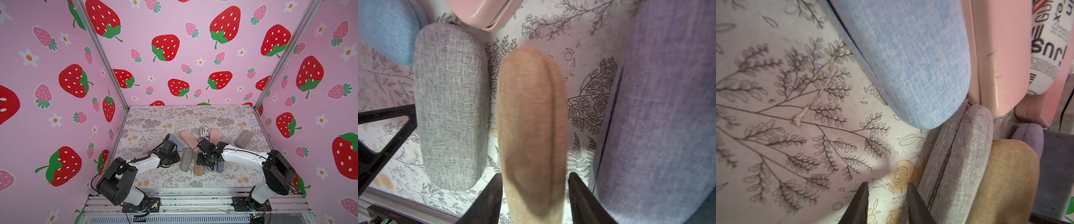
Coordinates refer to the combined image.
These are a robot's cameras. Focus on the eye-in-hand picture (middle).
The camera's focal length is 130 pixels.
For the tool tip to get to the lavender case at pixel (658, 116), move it 6.9 centimetres to the right, 5.3 centimetres up and 0.0 centimetres forward.
